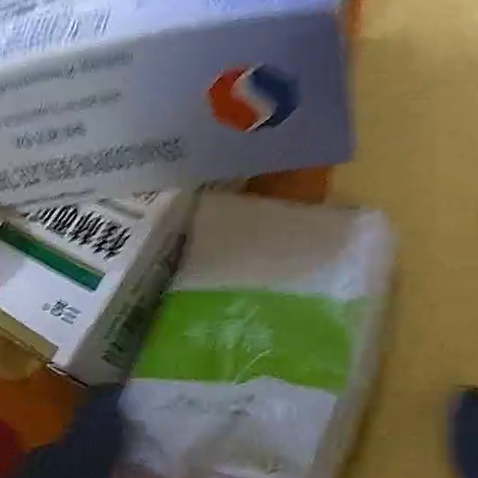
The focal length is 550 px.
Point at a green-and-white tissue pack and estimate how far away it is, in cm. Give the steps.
Location: (265, 379)
Opposite edges: (150, 326), (367, 398)
Apparent size = sqrt((367 - 150)^2 + (398 - 326)^2) = 229 px
True size ≈ 4.9 cm
Depth = focal length * true size / apparent size = 550 * 4.9 / 229 = 11.8 cm
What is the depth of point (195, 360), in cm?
11.2
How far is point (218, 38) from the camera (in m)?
0.094
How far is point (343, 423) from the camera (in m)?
0.108
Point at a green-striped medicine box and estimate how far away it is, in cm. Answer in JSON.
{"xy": [69, 280], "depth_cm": 12.4}
